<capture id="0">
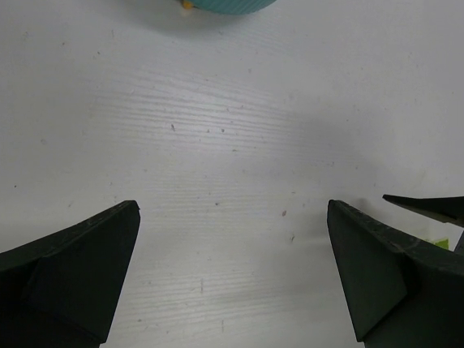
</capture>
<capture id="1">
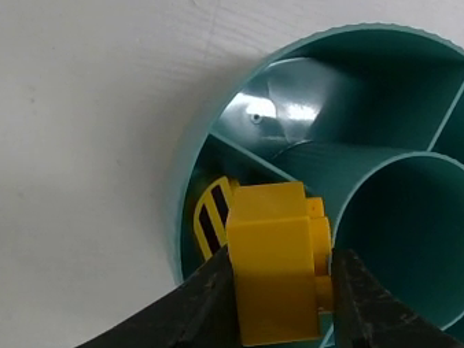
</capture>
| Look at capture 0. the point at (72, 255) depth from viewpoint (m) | 0.096 |
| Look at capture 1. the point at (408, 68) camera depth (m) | 0.221 |
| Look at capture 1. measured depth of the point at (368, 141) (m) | 0.239 |
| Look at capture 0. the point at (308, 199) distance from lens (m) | 0.314 |
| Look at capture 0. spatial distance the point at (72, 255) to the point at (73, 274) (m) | 0.006 |
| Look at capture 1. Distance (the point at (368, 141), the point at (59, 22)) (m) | 0.147 |
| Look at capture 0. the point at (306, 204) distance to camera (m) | 0.313 |
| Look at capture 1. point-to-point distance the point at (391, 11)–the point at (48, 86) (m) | 0.177 |
